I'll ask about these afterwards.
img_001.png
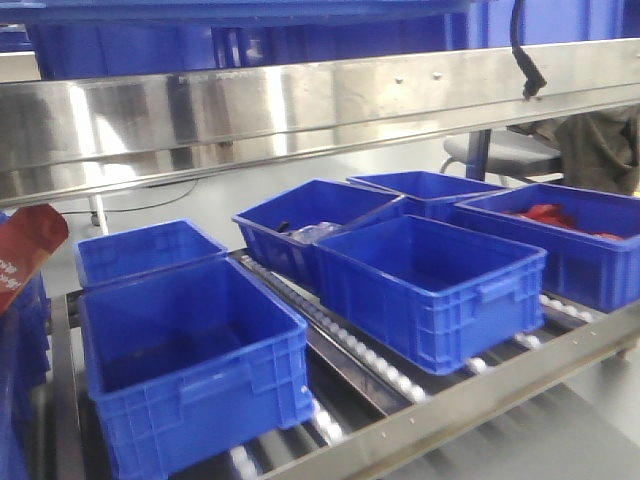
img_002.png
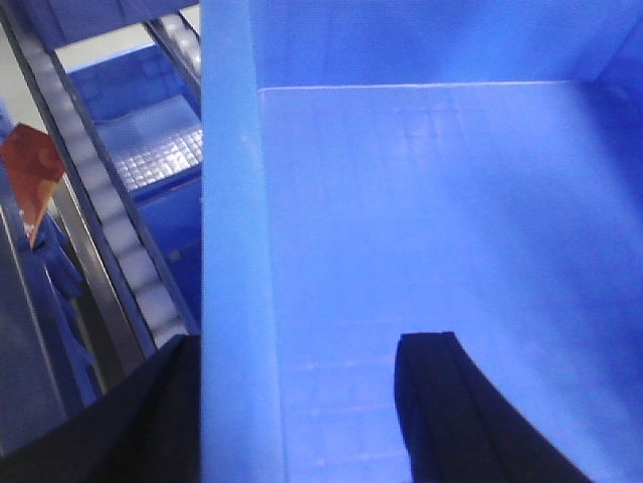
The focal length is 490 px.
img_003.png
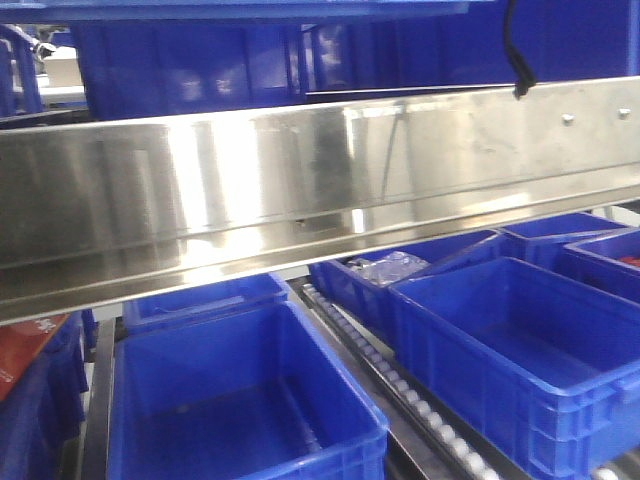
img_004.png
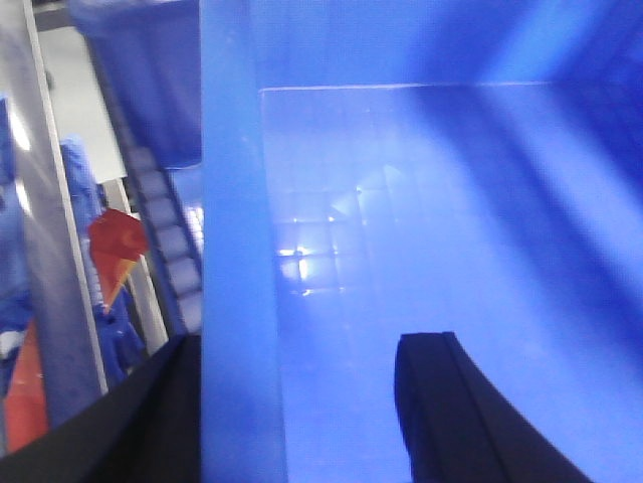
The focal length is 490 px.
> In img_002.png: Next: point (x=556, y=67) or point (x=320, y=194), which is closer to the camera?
Point (x=320, y=194).
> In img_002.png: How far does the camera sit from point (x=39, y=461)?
6.8 cm.
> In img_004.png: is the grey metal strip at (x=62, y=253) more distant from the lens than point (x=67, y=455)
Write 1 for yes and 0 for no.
1
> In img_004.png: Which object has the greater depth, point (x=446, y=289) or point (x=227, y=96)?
Point (x=446, y=289).
